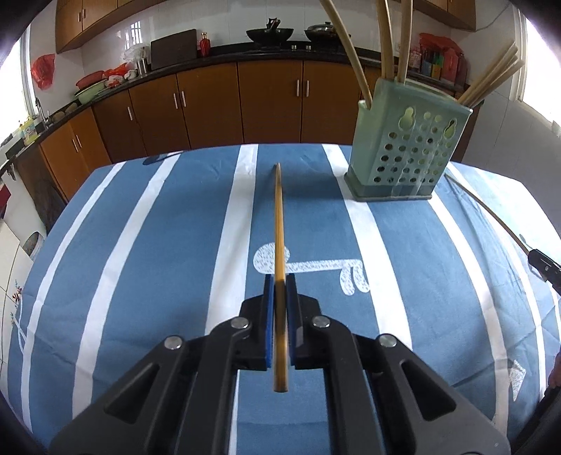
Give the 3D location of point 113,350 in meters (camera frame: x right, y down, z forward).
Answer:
(-0.139, 0.102, 0.117)

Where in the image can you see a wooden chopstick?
[279,224]

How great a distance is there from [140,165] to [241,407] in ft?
1.230

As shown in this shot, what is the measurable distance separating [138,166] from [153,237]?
0.190 m

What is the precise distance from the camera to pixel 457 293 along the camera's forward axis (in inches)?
5.93

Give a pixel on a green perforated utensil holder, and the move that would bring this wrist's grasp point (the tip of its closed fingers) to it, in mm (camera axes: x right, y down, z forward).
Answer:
(407, 147), offset (132, -119, 53)

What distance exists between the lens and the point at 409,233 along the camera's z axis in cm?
20.3

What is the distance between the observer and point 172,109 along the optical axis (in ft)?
3.591

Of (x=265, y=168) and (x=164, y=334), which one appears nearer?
(x=164, y=334)

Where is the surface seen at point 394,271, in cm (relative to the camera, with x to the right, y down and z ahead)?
(10.4, 3.9, 17.3)

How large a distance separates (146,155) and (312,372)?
1.693 m

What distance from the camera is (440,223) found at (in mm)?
215

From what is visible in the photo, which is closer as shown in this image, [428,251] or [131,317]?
[131,317]

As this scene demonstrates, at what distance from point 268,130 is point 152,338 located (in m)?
1.356

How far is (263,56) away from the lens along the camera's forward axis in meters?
0.914

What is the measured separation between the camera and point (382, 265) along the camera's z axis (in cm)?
17.9

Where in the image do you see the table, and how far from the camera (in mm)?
(158, 245), 193 mm

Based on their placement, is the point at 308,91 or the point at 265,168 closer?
the point at 265,168

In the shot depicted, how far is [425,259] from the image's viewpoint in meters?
0.180

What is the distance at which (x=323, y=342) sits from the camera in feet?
0.216
